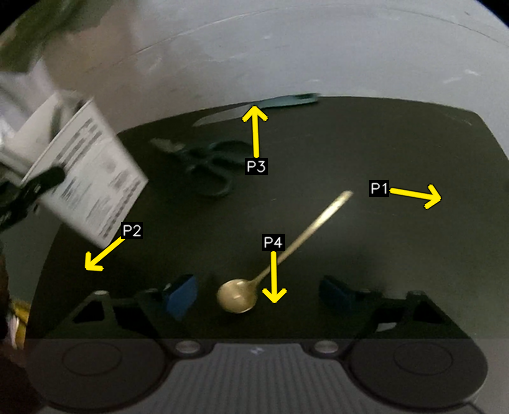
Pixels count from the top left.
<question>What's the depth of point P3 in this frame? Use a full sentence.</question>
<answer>The z-distance from the camera to point P3 is 32.1cm.</answer>
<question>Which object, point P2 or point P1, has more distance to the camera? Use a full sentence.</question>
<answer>Seen from the camera, of point P2 and point P1 the further one is point P2.</answer>
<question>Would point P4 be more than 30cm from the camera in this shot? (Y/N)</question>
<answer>N</answer>
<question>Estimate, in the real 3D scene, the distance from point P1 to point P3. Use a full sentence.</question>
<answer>In the real scene, point P1 and point P3 are separated by 27.1cm, point to point.</answer>
